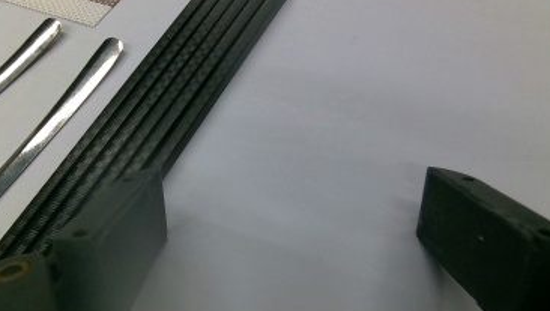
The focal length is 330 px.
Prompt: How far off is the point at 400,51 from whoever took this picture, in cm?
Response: 14.2

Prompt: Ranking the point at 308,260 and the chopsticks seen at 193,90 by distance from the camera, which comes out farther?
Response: chopsticks seen at 193,90

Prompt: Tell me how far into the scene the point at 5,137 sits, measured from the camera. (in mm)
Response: 116

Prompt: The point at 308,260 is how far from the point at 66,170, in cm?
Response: 8.4

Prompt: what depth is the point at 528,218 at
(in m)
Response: 0.062

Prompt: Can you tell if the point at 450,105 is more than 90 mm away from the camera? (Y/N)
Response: Y

